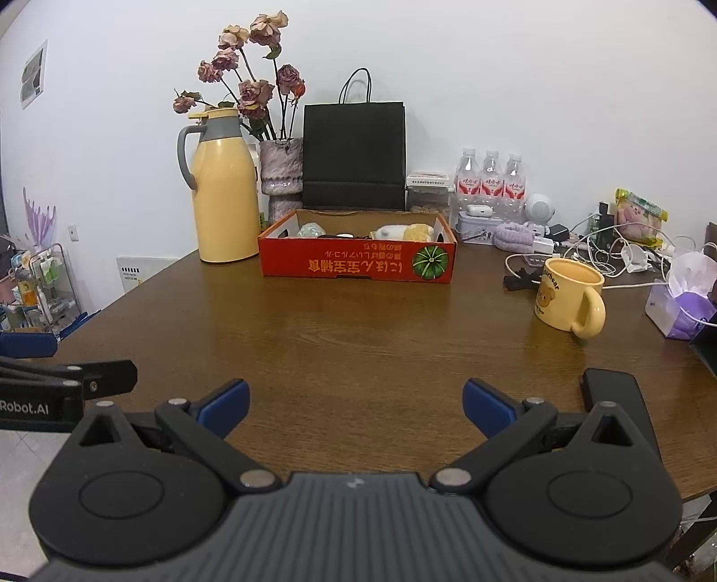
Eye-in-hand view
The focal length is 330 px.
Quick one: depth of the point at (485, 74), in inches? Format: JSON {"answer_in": 26.3}
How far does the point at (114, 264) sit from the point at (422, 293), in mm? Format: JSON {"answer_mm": 1426}
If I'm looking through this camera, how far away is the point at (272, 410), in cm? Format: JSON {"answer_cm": 29.3}
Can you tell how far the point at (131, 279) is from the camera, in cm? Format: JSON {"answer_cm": 122.5}
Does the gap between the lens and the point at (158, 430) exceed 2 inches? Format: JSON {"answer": true}
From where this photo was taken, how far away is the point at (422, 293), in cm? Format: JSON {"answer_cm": 51.3}
